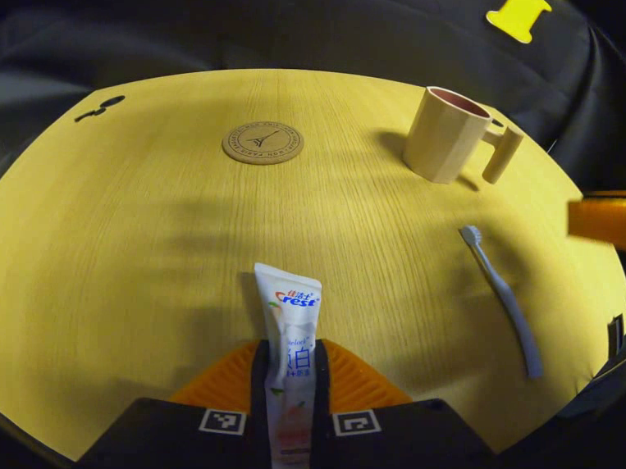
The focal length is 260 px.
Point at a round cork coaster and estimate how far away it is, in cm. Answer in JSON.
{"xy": [262, 143], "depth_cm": 27.6}
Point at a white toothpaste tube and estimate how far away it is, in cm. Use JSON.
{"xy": [290, 314], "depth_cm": 13.7}
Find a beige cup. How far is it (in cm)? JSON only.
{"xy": [446, 134], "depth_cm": 22.0}
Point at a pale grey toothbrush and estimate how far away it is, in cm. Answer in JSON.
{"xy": [505, 297], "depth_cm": 16.9}
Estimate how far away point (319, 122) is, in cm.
32.9
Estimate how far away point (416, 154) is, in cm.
26.3
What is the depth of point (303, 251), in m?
0.192
